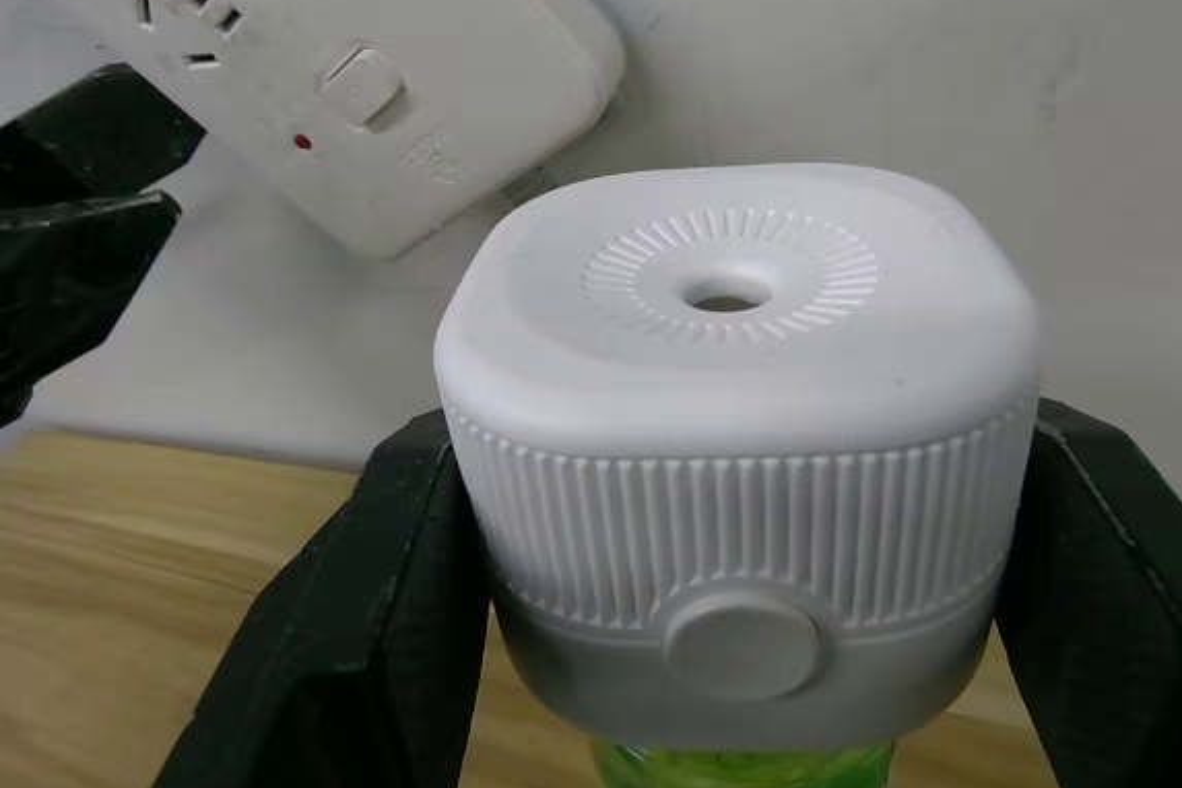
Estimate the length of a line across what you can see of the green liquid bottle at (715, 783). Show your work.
Real size ≈ 3.4 cm
Endpoints: (603, 783), (888, 783)
Size in pixels = 888 - 603 = 285 px
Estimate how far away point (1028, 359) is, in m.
0.065
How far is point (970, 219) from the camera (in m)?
0.087
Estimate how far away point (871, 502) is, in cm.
6.2
